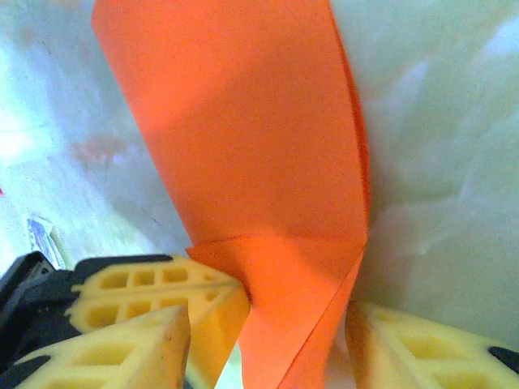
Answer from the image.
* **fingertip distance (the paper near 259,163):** 4.8 centimetres
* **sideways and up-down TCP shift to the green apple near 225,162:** not in view
